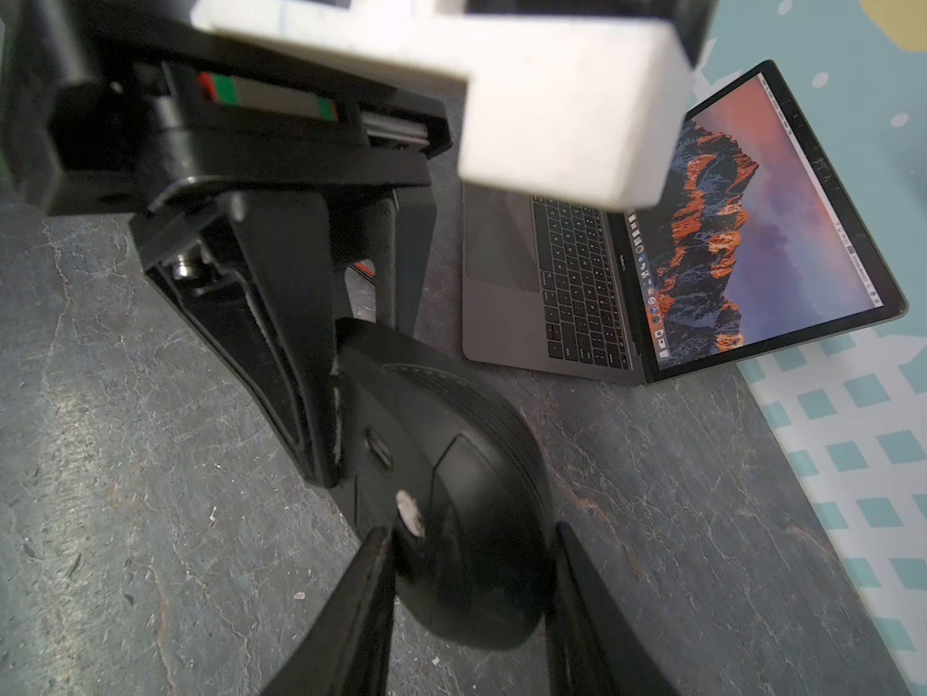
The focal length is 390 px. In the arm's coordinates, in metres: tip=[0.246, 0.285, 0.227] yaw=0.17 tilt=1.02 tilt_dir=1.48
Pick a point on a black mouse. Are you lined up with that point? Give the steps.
Black mouse: pixel (481, 458)
Going straight down, the gripper lands at: (469, 559)
Offset right in the picture ≈ -0.007 m (as if seen from straight overhead; perspective puts the point's pixel right of the landing spot)
Offset up in the picture ≈ 0.016 m
Picture right, in the arm's axes = (cos(yaw), sin(yaw)) = (cos(0.17), sin(0.17)) = (0.986, 0.169)
Picture up, in the arm's axes = (-sin(yaw), cos(yaw)) = (-0.169, 0.986)
Move = offset right × picture right + offset up × picture up = -0.007 × (0.986, 0.169) + 0.016 × (-0.169, 0.986) = (-0.010, 0.015) m
New position = tip + move = (0.246, 0.285) + (-0.010, 0.015) = (0.236, 0.300) m
Distance to move = √((-0.010)² + 0.015²) = 0.018 m
Lined up (within 0.02 m)? 0.018 < 0.02, so yes
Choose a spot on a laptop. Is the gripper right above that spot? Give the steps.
Laptop: pixel (522, 271)
Going straight down, the gripper lands at: (469, 559)
Offset right in the picture ≈ 0.148 m
Offset up in the picture ≈ 0.272 m
Picture right, in the arm's axes = (cos(yaw), sin(yaw)) = (cos(0.17), sin(0.17)) = (0.986, 0.169)
Picture up, in the arm's axes = (-sin(yaw), cos(yaw)) = (-0.169, 0.986)
Move = offset right × picture right + offset up × picture up = 0.148 × (0.986, 0.169) + 0.272 × (-0.169, 0.986) = (0.100, 0.293) m
New position = tip + move = (0.246, 0.285) + (0.100, 0.293) = (0.346, 0.578) m
Distance to move = √(0.100² + 0.293²) = 0.310 m
Lined up (within 0.02 m)? 0.310 ≥ 0.02, so no
